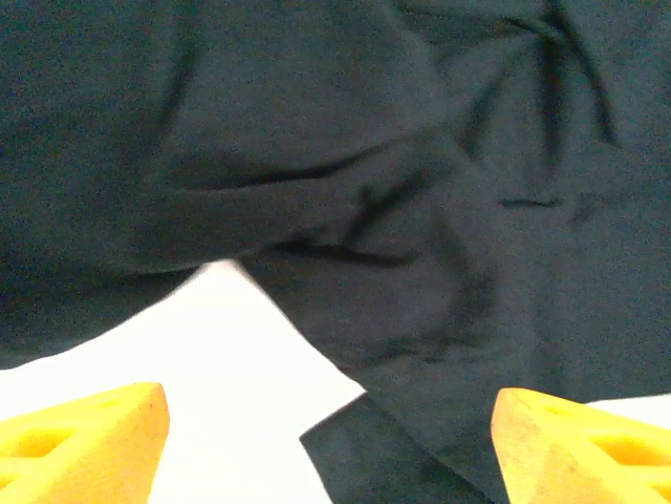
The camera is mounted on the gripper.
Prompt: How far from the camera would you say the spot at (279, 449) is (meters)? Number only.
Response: 0.205

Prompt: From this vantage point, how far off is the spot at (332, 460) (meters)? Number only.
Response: 0.210

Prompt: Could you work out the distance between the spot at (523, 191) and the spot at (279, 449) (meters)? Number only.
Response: 0.223

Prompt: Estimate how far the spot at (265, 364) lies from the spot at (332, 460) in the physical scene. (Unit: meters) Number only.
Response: 0.060

